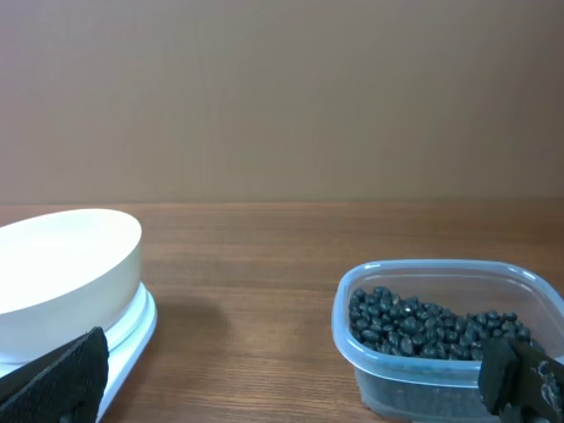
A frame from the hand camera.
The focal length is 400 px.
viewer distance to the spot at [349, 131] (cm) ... 57.9
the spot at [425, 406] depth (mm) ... 250
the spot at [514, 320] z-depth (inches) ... 11.8
